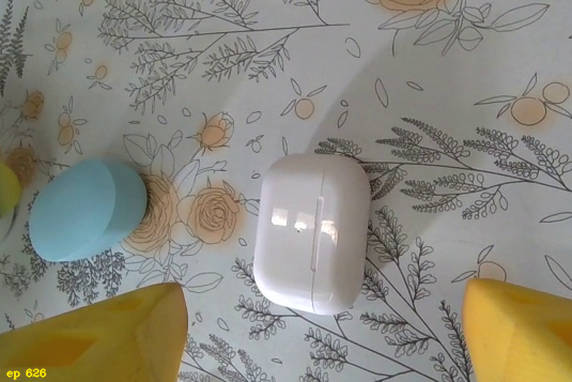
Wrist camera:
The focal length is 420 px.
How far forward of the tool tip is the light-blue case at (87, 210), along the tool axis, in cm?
Looks like 9.1 cm.
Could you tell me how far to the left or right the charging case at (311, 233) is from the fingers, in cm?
Roughly 0.4 cm left for the charging case at (311, 233).
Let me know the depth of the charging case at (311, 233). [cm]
Roughly 15.2 cm.
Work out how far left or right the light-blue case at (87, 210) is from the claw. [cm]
Close to 10.7 cm left.
